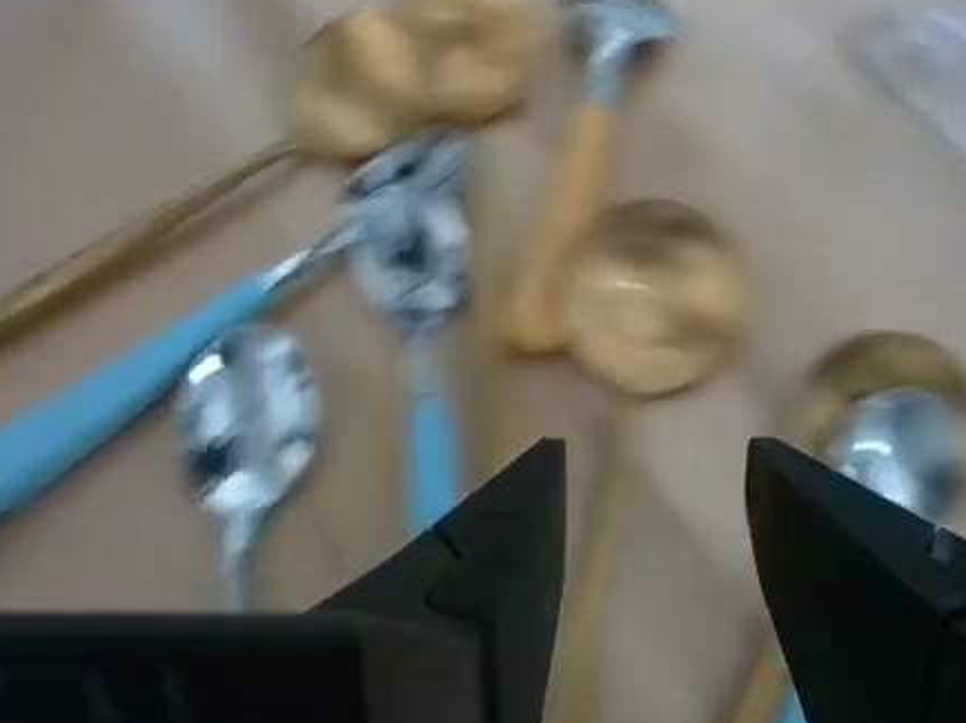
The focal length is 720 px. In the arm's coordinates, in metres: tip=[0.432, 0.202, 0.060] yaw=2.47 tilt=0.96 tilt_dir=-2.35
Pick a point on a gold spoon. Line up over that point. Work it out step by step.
Gold spoon: at (370, 92)
Going straight down, the gripper lands at: (591, 578)
Error right in the image ≈ -0.068 m
Error up in the image ≈ 0.132 m
Image right, in the arm's axes = (cos(yaw), sin(yaw)) = (cos(2.47), sin(2.47)) = (-0.783, 0.622)
Image up, in the arm's axes = (-sin(yaw), cos(yaw)) = (-0.622, -0.783)
Move = error right * image right + error up * image up = -0.068 * (-0.783, 0.622) + 0.132 * (-0.622, -0.783) = (-0.029, -0.146) m
Goal = tip + move = (0.432, 0.202) + (-0.029, -0.146) = (0.403, 0.056) m
Distance to move = sqrt((-0.029)^2 + (-0.146)^2) = 0.149 m
Lined up already (within 0.02 m)? 0.149 >= 0.02, so no
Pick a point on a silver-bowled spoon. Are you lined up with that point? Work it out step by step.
Silver-bowled spoon: at (248, 405)
Going straight down, the gripper lands at: (591, 578)
Error right in the image ≈ -0.080 m
Error up in the image ≈ 0.033 m
Image right, in the arm's axes = (cos(yaw), sin(yaw)) = (cos(2.47), sin(2.47)) = (-0.783, 0.622)
Image up, in the arm's axes = (-sin(yaw), cos(yaw)) = (-0.622, -0.783)
Move = error right * image right + error up * image up = -0.080 * (-0.783, 0.622) + 0.033 * (-0.622, -0.783) = (0.042, -0.076) m
Goal = tip + move = (0.432, 0.202) + (0.042, -0.076) = (0.474, 0.126) m
Distance to move = sqrt(0.042^2 + (-0.076)^2) = 0.087 m
Lined up (within 0.02 m)? 0.087 >= 0.02, so no
